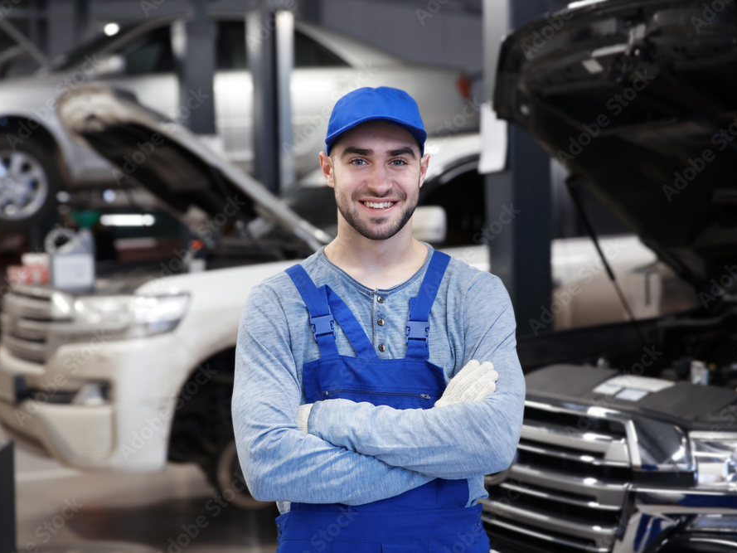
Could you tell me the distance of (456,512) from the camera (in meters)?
1.41

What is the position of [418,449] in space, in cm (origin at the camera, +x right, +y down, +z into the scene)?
(8, 28, 133)

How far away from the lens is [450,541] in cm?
138

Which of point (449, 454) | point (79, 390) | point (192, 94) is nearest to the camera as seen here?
point (449, 454)

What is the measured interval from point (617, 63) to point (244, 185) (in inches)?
78.0

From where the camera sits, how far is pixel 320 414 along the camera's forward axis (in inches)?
54.5

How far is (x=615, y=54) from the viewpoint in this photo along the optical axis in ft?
7.91

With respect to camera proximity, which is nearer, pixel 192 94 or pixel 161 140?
pixel 161 140

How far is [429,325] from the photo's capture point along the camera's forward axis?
57.6 inches

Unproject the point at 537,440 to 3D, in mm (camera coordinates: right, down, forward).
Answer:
(483, 469, 2354)

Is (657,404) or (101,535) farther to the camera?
(101,535)

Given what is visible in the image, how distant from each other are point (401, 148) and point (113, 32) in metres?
5.70

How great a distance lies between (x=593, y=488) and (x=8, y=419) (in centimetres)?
271

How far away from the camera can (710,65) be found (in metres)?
2.34

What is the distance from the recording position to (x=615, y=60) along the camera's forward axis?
96.1 inches

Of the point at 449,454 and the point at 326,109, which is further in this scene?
the point at 326,109

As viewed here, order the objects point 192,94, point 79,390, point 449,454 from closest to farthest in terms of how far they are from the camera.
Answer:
point 449,454 → point 79,390 → point 192,94

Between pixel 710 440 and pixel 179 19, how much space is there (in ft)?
18.6

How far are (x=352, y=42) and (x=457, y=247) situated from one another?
2.48m

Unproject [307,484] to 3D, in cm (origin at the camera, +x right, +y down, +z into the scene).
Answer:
(-10, 34, 134)

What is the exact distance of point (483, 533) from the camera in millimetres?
1453

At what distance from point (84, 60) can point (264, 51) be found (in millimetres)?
1424

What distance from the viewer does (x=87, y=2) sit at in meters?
14.3
